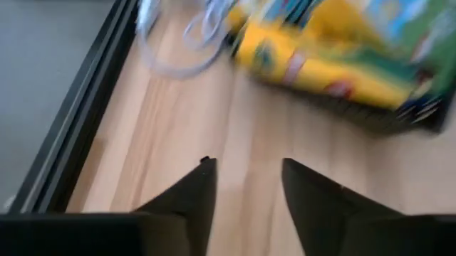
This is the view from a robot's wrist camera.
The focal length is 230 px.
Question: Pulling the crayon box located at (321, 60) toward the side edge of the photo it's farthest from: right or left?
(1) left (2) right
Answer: (1) left

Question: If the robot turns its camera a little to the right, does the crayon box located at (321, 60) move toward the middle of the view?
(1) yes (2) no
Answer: (1) yes

